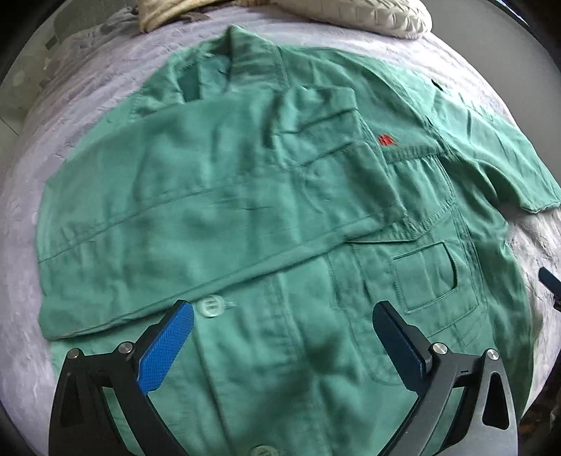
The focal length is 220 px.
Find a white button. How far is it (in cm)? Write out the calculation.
Position in the image: (211, 303)
Opposite edges: (207, 296), (216, 316)
Apparent size = √((216 - 207)² + (316 - 296)²) = 22 px
Physical size ≈ 1.4 cm
Depth = focal length · physical size / apparent size = 220 · 1.4 / 22 = 14.0 cm
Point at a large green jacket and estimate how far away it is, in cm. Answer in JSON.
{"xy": [266, 218], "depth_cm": 14.4}
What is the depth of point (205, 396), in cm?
10.5
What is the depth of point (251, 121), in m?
0.163
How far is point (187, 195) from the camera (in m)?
0.147
